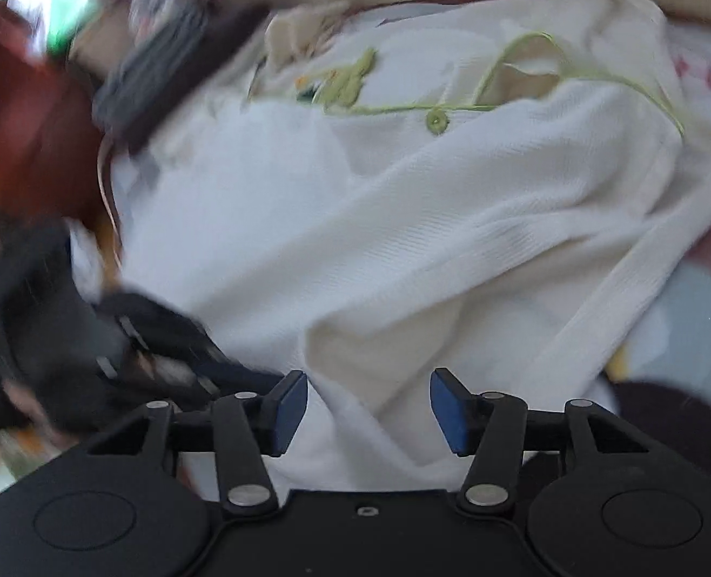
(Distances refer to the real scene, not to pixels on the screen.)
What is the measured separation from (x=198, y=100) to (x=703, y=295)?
70.2 cm

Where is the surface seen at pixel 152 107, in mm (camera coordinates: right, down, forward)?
(-338, -300, 563)

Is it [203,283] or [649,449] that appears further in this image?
[203,283]

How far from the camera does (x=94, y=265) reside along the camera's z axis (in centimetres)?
64.6

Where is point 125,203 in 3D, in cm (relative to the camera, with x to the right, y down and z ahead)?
(-48.2, -17.7, 73.8)

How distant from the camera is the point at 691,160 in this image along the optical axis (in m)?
0.153

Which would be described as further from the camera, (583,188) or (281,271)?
(281,271)

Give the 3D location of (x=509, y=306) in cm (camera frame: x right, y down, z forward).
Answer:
(7.5, 0.9, 18.8)

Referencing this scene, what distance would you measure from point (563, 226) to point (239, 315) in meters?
0.229

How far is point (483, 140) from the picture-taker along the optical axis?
0.203 m

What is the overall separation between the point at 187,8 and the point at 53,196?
1.988 ft

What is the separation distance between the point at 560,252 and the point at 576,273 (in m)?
0.013

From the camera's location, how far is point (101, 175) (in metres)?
0.804

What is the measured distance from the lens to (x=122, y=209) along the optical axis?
0.737 metres

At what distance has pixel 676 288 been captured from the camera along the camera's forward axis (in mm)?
139

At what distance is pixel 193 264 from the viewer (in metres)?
0.383

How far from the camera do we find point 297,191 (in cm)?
32.2

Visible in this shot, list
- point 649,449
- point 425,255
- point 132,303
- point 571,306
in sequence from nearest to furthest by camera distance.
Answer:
point 649,449, point 571,306, point 425,255, point 132,303

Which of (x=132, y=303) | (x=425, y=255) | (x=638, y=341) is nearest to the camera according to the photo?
(x=638, y=341)

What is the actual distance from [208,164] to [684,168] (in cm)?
49.8

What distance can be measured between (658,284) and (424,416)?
126 millimetres

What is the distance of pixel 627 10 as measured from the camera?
21.2 centimetres

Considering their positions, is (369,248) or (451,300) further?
(369,248)
